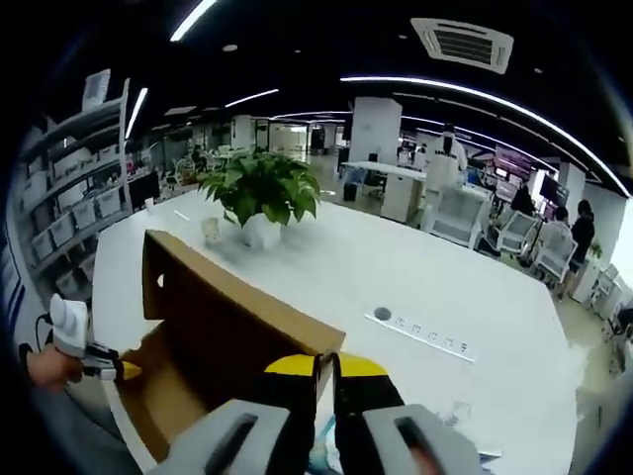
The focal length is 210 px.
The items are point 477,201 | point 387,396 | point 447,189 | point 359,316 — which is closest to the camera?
point 387,396

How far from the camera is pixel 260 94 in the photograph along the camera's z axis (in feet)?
12.712

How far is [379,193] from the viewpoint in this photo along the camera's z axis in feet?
13.668

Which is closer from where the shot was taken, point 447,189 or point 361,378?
point 361,378

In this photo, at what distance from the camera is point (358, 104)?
4.310 m

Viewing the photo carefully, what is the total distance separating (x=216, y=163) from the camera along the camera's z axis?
455.2cm

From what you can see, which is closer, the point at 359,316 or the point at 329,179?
the point at 359,316

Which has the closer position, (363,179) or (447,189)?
(447,189)

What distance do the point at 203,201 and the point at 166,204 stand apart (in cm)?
33.1

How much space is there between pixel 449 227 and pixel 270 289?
1775 mm

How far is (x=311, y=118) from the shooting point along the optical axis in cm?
528.2

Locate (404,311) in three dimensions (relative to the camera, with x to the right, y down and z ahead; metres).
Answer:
(0.188, 0.132, 0.466)

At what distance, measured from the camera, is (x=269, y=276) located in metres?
0.551

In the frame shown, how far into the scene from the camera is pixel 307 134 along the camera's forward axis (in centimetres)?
542.5

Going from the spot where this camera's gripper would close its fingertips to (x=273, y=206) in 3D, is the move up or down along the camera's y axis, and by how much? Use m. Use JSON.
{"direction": "up", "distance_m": 0.194}

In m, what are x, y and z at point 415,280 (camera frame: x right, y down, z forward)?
(0.265, 0.072, 0.572)

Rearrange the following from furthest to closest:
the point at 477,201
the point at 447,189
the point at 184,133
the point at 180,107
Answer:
the point at 184,133, the point at 180,107, the point at 447,189, the point at 477,201

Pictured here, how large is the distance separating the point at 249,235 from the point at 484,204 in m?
1.835

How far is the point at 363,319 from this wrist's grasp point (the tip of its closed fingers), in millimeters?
334

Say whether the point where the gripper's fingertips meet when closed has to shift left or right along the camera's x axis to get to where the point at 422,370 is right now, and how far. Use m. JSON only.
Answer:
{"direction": "right", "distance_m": 0.174}

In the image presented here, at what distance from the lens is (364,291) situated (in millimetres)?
523

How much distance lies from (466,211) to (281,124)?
5.913 m

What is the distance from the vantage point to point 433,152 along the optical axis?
201.8 centimetres

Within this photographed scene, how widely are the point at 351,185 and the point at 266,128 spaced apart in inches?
147.95

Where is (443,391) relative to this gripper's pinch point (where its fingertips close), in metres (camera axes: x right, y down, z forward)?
(0.205, 0.193, 0.151)

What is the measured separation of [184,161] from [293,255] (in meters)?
5.238

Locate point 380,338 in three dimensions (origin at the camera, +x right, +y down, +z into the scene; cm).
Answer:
(11.2, 17.0, 39.6)
